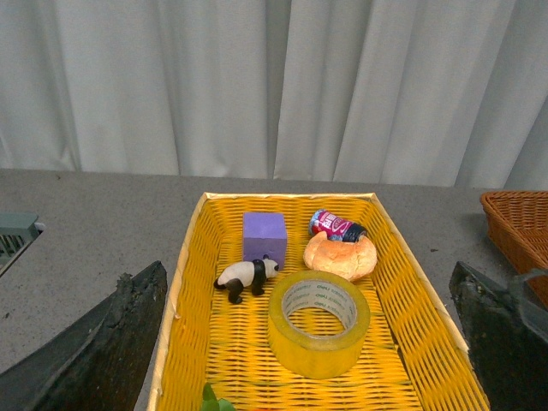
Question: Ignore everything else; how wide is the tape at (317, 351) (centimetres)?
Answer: 10.1

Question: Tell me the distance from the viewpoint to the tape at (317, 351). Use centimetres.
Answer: 33.3

